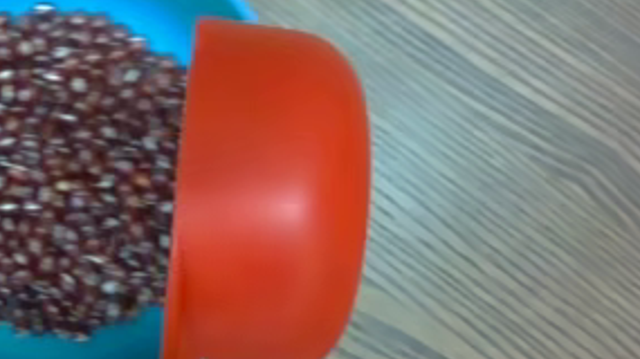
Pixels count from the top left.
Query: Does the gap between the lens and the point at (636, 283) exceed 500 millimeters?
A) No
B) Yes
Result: A
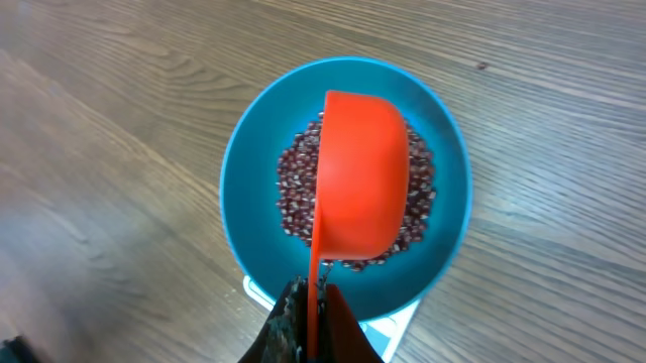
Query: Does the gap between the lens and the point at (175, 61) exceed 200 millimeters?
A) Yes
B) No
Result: A
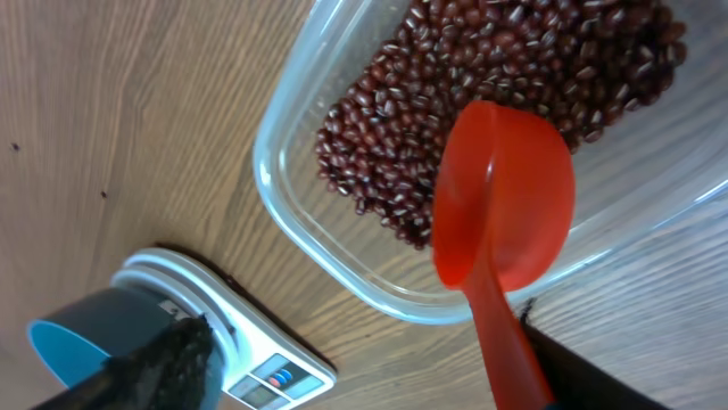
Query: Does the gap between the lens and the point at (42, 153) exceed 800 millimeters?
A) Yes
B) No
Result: B
